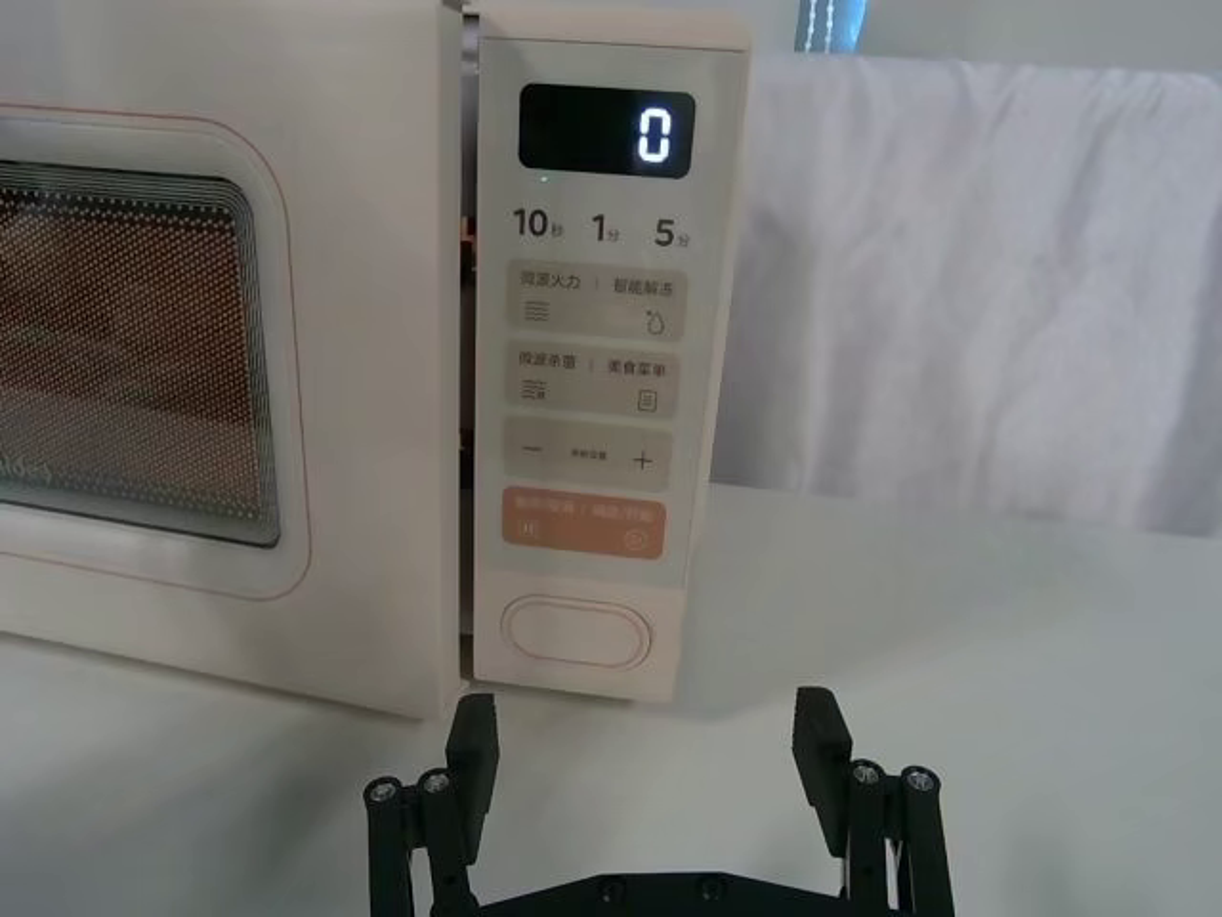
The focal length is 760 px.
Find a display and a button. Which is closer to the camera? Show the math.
Display: at (575, 128), depth ~ 22.5 cm
Button: at (579, 631), depth ~ 28.7 cm
Comparison: 22.5 < 28.7
Closer to the camera: display
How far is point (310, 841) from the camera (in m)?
0.241
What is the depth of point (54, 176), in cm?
23.5
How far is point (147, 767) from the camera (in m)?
0.263
